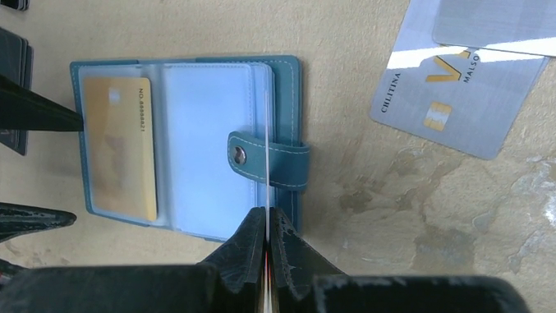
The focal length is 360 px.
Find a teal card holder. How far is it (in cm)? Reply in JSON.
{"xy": [226, 99], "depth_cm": 17.9}
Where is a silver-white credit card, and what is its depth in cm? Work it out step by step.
Location: (453, 89)
Edges: (399, 32), (533, 83)
Span in pixels = √((533 − 399)² + (83 − 32)²) = 143 px
True span ≈ 5.5 cm
Distance from the camera = focal length × true span / span in pixels = 360 × 5.5 / 143 = 13.8 cm
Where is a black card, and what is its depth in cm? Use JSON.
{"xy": [3, 50], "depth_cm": 25.9}
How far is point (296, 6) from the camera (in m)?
0.168
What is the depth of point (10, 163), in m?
0.286
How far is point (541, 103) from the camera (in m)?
0.136
